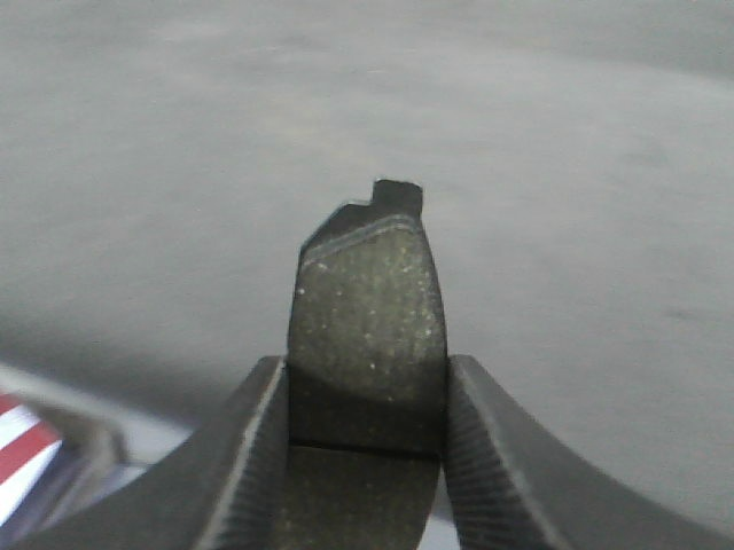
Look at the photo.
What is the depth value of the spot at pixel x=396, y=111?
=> Approx. 620 mm.
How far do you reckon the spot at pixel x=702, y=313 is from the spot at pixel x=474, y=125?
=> Approx. 291 mm.
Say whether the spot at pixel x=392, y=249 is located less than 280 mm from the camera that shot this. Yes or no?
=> Yes.
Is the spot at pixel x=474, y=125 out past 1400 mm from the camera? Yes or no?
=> No.
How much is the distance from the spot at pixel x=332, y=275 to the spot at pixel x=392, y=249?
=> Approx. 15 mm.
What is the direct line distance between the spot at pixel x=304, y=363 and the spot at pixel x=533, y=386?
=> Approx. 283 mm.
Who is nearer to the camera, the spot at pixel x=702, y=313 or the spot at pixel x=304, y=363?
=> The spot at pixel x=304, y=363.
